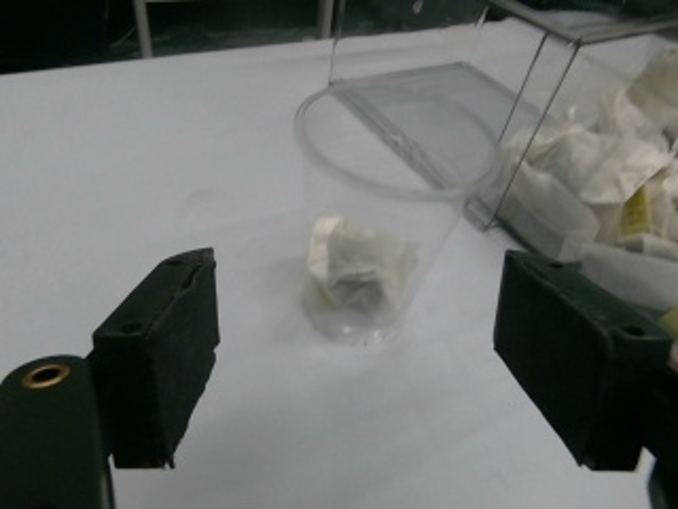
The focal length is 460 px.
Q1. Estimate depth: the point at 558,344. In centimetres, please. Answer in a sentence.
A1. Looking through the camera, the point at 558,344 is about 8.1 centimetres away.

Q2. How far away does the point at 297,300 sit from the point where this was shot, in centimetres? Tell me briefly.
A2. The depth of the point at 297,300 is 22.1 centimetres.

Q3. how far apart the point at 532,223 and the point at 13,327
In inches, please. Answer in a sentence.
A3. In the real scene, the point at 532,223 and the point at 13,327 are separated by 10.2 inches, point to point.

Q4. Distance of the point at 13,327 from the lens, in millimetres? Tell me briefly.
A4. The point at 13,327 sits 188 millimetres from the camera.

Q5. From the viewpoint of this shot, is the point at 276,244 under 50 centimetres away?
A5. Yes.

